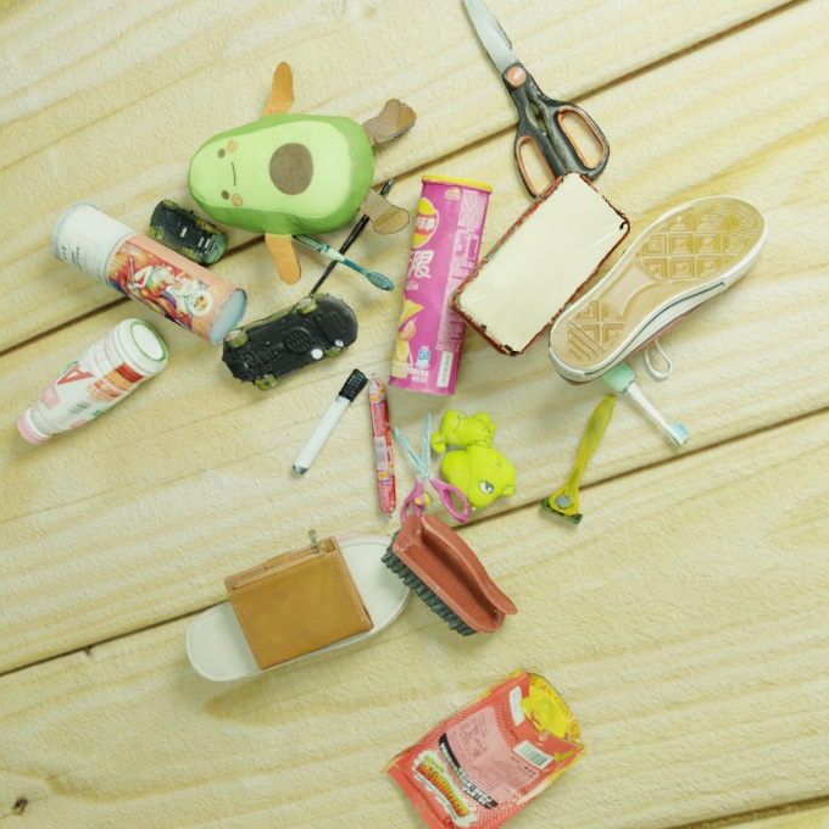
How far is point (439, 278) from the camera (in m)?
1.077
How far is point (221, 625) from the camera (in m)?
1.179
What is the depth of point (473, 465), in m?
1.125
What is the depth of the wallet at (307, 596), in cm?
115.7
